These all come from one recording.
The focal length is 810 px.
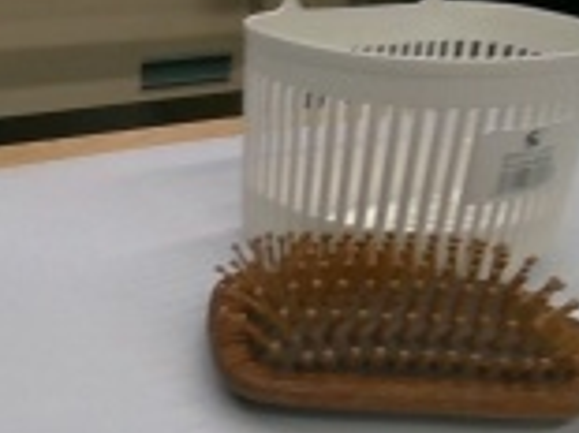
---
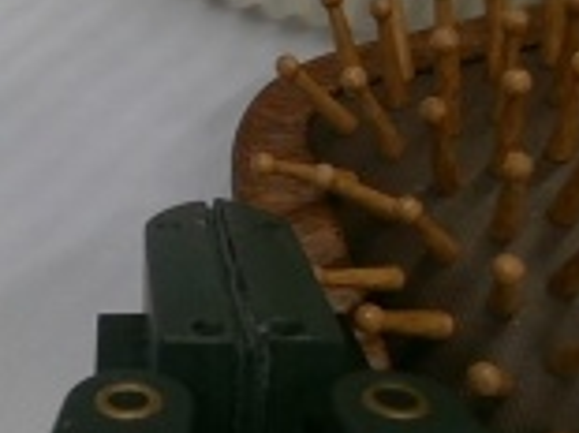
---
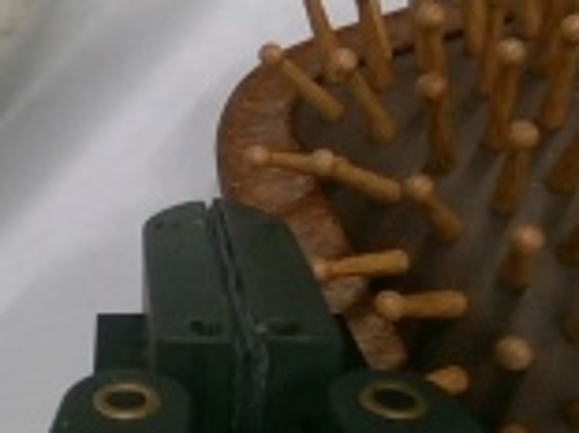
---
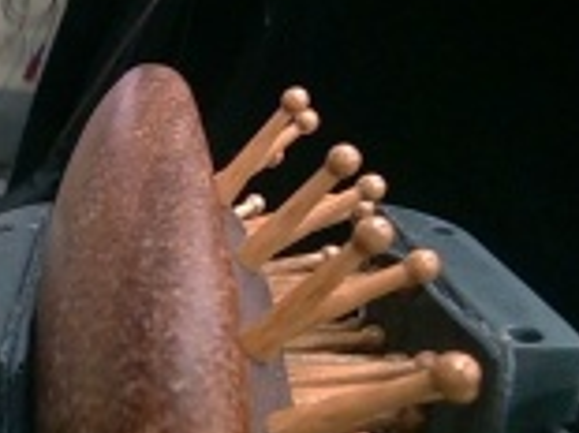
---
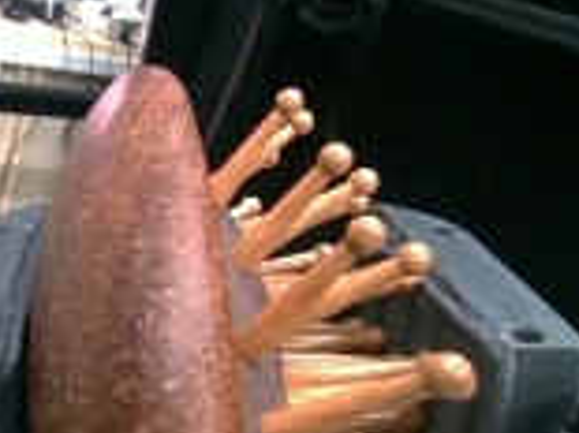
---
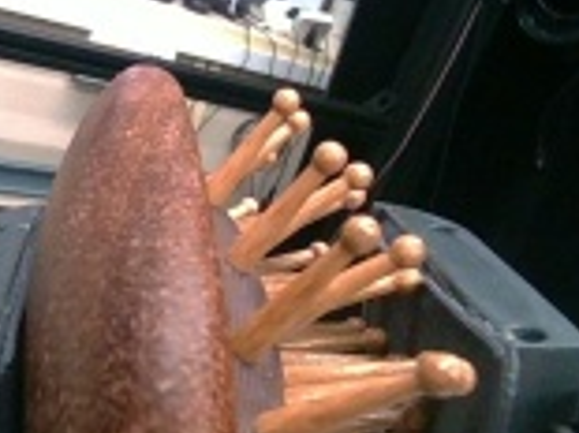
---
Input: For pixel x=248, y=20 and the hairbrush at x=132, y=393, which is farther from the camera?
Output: Pixel x=248, y=20.
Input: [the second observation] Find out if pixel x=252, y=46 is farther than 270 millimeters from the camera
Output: No.
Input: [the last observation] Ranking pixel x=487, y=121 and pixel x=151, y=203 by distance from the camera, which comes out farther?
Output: Pixel x=487, y=121.
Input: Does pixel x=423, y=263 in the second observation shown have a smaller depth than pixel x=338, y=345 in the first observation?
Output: Yes.
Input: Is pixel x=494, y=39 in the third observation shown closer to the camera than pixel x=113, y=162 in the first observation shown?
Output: Yes.
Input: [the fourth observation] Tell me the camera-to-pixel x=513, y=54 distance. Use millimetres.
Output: Approx. 1297 millimeters.
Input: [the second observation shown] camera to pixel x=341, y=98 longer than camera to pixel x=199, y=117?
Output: No.
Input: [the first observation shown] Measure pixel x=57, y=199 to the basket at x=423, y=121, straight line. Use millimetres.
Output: Approx. 197 millimeters.
